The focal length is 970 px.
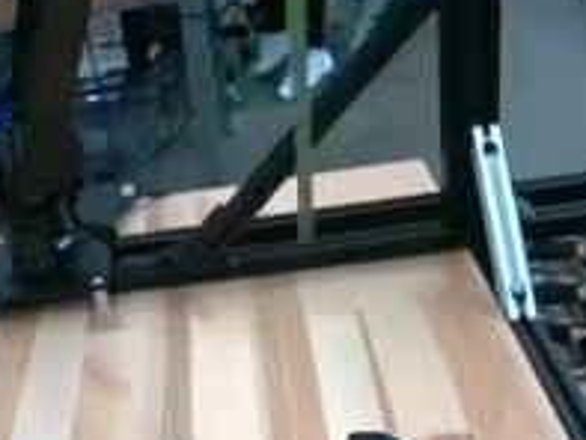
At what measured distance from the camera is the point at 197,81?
6.794 ft

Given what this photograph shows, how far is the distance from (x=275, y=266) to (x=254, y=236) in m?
0.04

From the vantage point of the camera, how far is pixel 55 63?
67.3cm

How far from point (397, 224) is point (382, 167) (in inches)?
5.50

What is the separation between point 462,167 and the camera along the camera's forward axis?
814 millimetres

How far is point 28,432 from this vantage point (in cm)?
66.9

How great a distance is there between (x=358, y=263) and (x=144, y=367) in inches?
8.33

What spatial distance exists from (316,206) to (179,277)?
6.10 inches

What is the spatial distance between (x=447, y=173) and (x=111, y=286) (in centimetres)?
29.1

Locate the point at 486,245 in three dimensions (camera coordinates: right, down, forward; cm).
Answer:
(14.2, 2.2, 80.0)

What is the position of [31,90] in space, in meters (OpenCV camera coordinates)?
(-0.189, -0.095, 0.687)

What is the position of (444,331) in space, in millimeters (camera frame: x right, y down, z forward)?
(106, 83, 745)

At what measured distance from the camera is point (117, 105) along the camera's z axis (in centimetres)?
294.1

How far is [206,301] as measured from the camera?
0.81m

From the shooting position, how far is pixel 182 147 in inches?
108.92

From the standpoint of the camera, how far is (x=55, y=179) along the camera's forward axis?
778mm

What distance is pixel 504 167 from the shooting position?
78.8 centimetres
